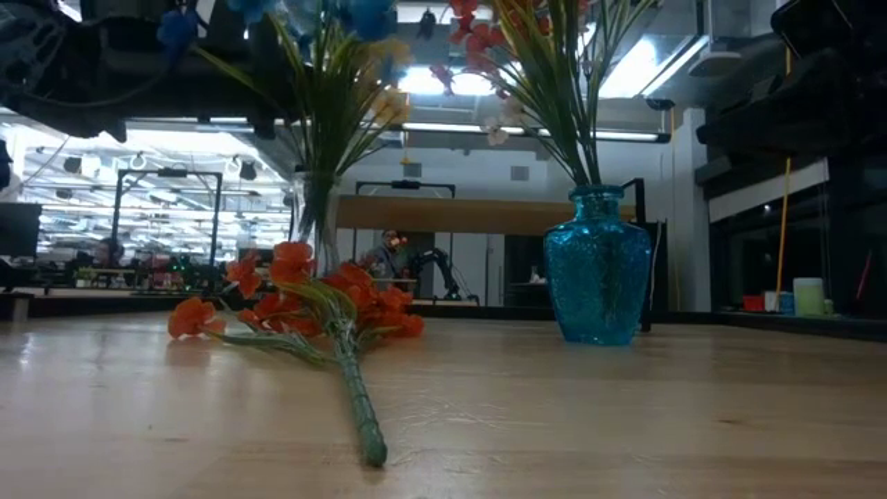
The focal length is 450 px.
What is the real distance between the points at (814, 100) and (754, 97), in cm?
4.2
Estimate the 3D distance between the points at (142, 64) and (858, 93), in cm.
50.1
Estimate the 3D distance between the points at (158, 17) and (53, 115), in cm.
11.6
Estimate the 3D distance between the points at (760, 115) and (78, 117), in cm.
51.9
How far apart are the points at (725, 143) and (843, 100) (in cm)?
6.3
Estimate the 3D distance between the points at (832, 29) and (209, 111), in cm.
47.3
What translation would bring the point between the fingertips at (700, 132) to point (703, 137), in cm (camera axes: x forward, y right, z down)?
-0.3, 0.0, 0.5
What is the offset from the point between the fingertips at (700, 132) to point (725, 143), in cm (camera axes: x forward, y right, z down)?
0.2, 1.8, 0.7
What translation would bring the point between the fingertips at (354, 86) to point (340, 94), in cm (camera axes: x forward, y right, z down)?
-1.5, -1.1, 1.3
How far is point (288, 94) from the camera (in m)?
0.397
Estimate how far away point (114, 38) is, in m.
0.378
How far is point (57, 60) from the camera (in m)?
0.351
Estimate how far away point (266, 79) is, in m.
0.339
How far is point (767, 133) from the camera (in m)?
0.291
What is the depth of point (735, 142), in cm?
30.1
